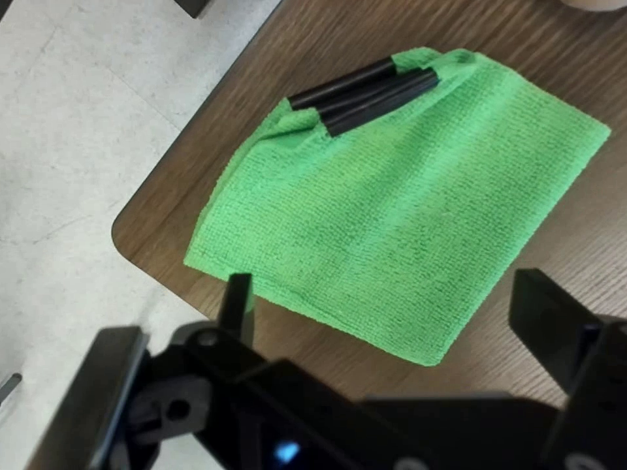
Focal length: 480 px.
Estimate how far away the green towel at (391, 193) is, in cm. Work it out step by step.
Physical size ≈ 15.7 cm
Endpoints: (316, 320), (475, 53)
Size in the image = √((475 - 316)² + (320 - 53)²) = 311 px
Distance = focal length · physical size / size in the image = 480 · 15.7 / 311 = 24.2 cm
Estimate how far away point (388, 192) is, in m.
0.243
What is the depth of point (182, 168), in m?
0.248
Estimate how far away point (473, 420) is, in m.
0.091
